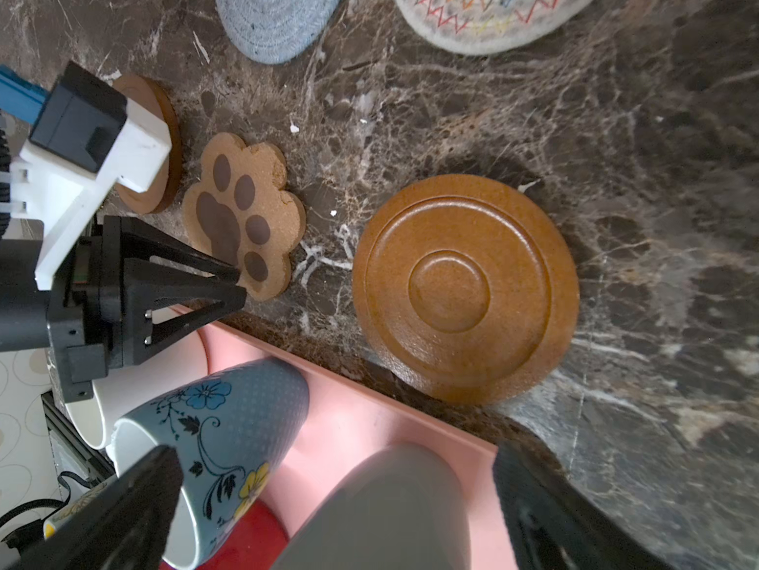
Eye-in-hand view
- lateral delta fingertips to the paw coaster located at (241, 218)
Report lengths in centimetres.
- left 6.7 centimetres
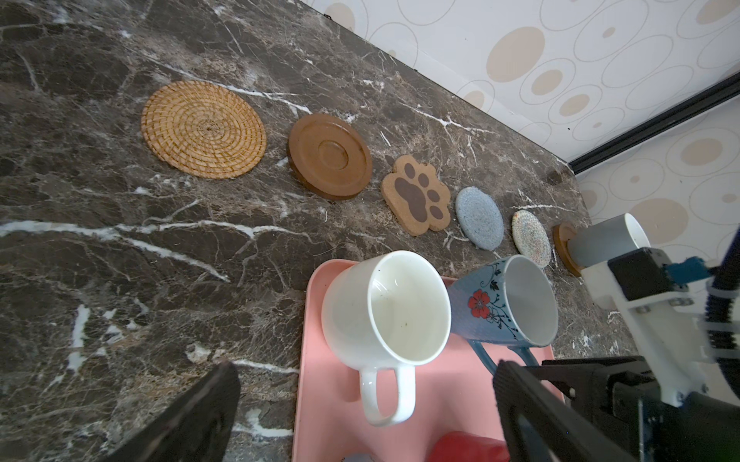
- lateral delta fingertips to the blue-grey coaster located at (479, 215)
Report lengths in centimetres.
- right 19.0 centimetres
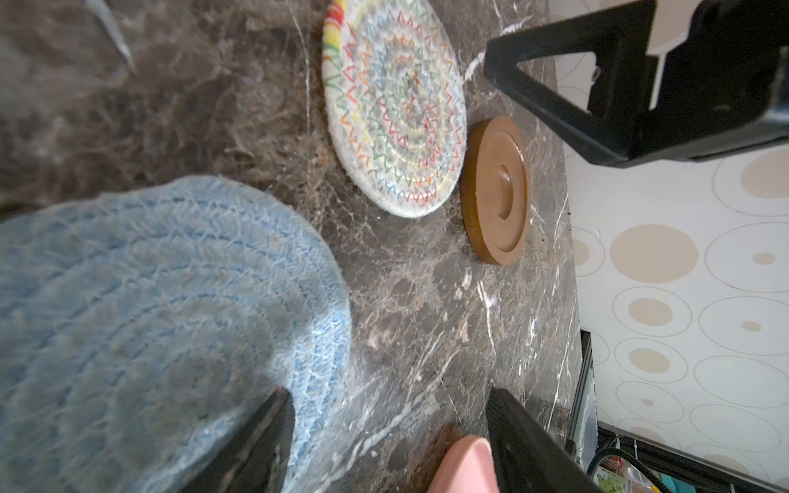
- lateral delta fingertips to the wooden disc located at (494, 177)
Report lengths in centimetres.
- right 8.1 centimetres
